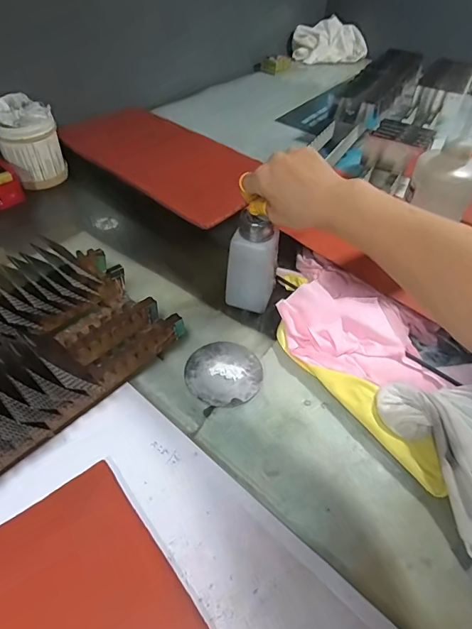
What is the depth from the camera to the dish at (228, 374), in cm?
46.1
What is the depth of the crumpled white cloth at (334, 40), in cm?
111.3
